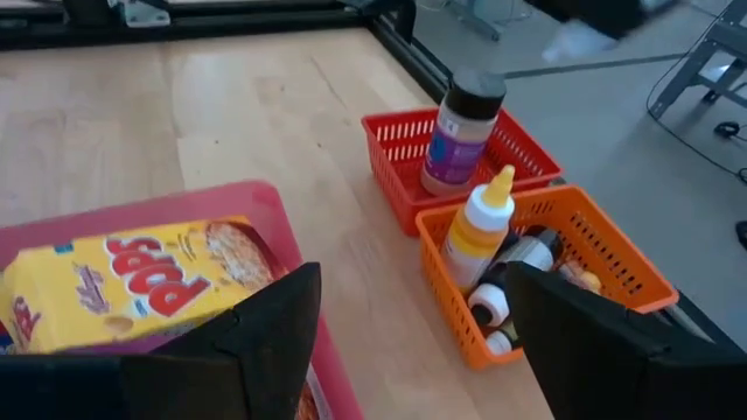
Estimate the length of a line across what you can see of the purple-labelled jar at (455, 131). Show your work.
True size ≈ 4.4 cm
Endpoints: (434, 124), (485, 141)
Size in pixels = √((485 - 434)² + (141 - 124)²) = 54 px
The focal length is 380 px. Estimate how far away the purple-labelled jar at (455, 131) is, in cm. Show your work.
Depth = focal length · true size / size in pixels = 380 · 4.4 / 54 = 31.0 cm
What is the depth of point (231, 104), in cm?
41.9
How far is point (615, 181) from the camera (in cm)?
176.7
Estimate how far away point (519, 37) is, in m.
2.706
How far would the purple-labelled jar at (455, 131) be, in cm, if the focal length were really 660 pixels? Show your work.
Depth = focal length · true size / size in pixels = 660 · 4.4 / 54 = 53.8 cm
